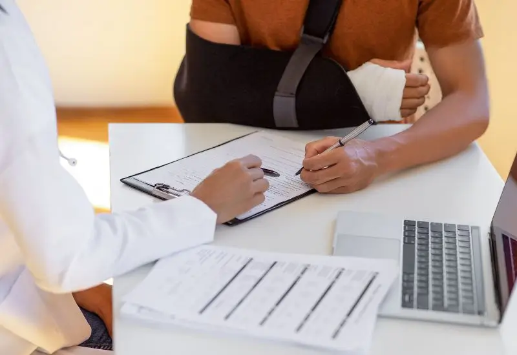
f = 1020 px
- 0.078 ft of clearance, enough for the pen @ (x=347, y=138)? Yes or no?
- yes
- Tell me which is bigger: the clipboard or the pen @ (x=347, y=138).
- the clipboard
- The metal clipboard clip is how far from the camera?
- 4.8 ft
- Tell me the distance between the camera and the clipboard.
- 4.8 ft
